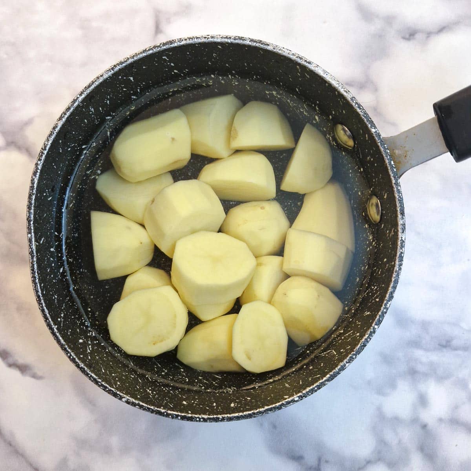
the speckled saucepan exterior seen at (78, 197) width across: 19 cm
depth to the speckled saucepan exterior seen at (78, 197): 39 cm
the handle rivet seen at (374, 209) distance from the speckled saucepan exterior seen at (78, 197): 16 cm
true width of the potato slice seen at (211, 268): 4 cm
